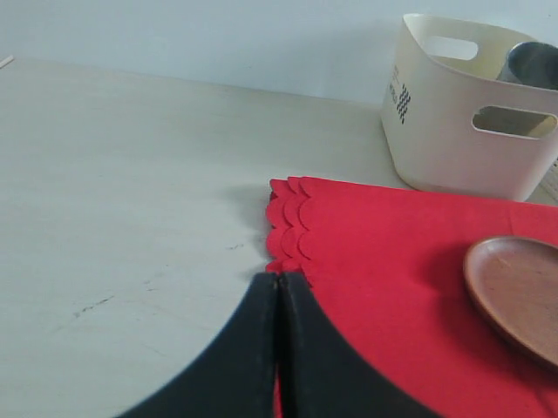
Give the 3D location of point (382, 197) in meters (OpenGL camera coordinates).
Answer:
(0.105, -0.008, -0.431)

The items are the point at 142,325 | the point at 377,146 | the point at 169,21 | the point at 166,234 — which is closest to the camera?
the point at 142,325

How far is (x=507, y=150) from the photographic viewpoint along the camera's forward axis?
41.6 centimetres

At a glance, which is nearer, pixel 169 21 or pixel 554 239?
pixel 554 239

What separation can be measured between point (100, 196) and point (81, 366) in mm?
175

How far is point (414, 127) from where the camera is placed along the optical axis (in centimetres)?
44.6

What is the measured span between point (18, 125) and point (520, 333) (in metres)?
0.525

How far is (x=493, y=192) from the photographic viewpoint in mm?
448

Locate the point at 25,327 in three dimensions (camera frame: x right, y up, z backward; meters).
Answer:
(-0.164, -0.090, -0.282)

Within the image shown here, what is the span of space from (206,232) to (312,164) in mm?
172

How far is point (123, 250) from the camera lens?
34.8 cm

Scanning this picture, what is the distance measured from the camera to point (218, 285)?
33.0 centimetres

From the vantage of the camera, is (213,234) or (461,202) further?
(461,202)

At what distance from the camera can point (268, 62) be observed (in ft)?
2.083

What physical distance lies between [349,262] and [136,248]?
0.572 ft

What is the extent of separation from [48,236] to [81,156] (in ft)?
0.408

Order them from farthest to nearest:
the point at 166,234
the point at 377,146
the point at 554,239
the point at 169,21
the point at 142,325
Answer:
the point at 169,21 → the point at 377,146 → the point at 554,239 → the point at 166,234 → the point at 142,325

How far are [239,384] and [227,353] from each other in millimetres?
11

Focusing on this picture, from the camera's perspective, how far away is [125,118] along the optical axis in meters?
0.529

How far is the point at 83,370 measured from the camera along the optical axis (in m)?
0.263

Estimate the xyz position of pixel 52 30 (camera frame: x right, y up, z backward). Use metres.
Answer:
(-0.320, 0.226, -0.617)

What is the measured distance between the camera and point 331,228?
1.266 ft

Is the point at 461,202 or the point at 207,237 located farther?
the point at 461,202
